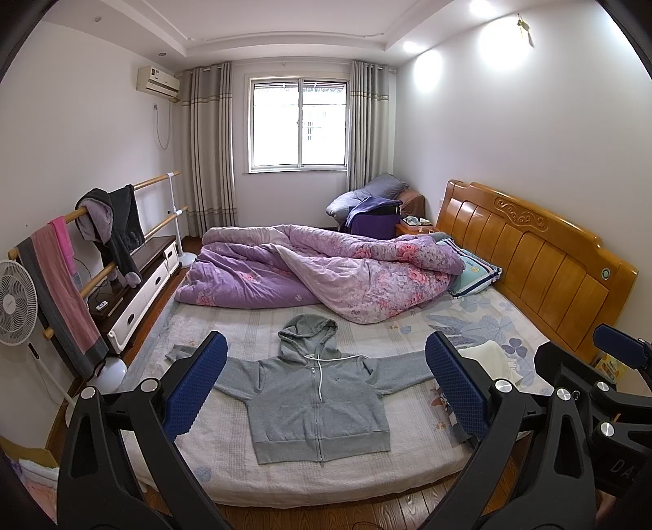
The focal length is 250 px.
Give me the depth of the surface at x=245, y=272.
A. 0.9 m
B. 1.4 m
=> B
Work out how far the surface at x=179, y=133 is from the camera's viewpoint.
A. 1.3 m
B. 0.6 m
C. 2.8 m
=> C
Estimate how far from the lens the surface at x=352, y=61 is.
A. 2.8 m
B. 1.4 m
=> A
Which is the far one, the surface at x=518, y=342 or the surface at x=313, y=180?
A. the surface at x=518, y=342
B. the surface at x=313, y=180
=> B
